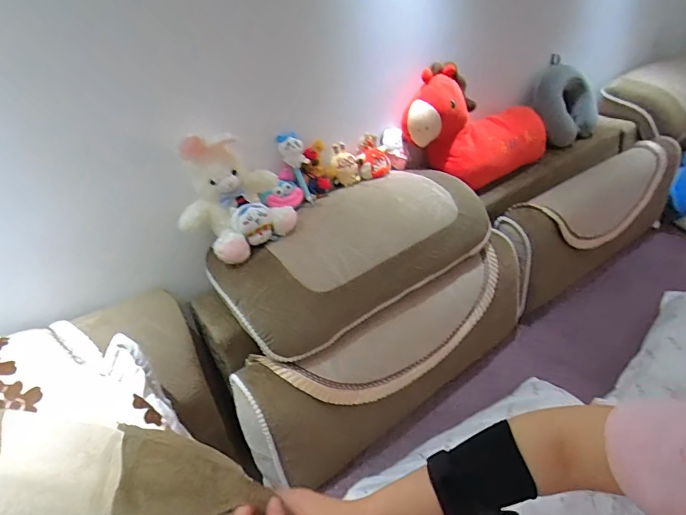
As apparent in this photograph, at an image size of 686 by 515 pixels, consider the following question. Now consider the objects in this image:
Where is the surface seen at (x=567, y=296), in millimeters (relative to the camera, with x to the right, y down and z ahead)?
(795, 139, 1524)

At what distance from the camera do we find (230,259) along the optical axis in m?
0.93

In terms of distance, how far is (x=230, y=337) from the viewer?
964 millimetres

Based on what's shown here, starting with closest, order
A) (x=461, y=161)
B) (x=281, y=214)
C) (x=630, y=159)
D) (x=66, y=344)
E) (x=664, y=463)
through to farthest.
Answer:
(x=664, y=463), (x=66, y=344), (x=281, y=214), (x=461, y=161), (x=630, y=159)

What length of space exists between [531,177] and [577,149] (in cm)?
30.2

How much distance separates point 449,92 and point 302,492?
1.12m

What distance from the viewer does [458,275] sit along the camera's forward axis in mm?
1162

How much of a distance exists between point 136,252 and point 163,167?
0.26 m

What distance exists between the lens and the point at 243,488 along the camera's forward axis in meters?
0.42

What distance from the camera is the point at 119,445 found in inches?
19.38

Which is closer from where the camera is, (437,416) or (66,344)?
(66,344)

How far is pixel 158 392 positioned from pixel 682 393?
3.735 ft

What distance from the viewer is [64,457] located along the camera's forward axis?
49.0 cm

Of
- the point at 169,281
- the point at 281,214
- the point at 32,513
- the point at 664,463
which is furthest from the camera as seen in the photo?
the point at 169,281

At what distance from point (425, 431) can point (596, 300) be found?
87.9 cm

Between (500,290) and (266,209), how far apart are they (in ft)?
2.40

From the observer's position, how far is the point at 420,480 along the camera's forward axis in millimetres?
424

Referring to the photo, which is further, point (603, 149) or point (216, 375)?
point (603, 149)

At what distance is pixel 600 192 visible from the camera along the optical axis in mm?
1557

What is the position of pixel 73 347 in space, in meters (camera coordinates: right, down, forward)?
(-0.506, 0.169, 0.809)

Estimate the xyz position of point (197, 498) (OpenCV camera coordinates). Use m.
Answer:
(-0.140, 0.231, 0.414)

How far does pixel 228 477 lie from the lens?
43.2 cm

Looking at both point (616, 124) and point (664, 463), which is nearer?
point (664, 463)
